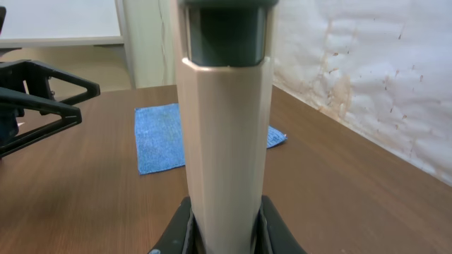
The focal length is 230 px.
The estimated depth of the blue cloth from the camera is 51.0 centimetres.
